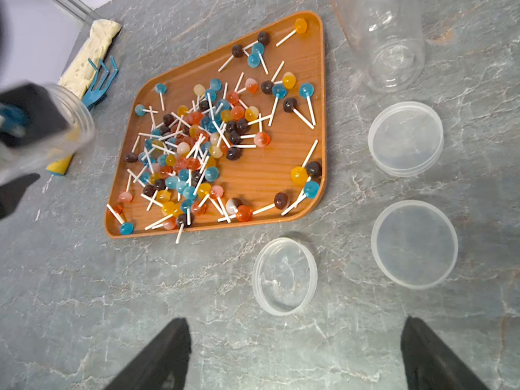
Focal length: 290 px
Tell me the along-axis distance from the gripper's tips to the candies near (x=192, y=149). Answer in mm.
Roughly 245 millimeters
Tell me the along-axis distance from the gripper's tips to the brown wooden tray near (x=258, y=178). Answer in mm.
Roughly 190 millimeters
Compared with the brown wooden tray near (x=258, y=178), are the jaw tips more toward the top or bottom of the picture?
Bottom
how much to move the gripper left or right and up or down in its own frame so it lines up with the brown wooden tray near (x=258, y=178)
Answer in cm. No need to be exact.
Left 4 centimeters; down 4 centimeters
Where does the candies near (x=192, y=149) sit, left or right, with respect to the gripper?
Left
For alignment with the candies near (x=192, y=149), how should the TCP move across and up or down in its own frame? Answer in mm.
Left 119 millimeters; down 34 millimeters
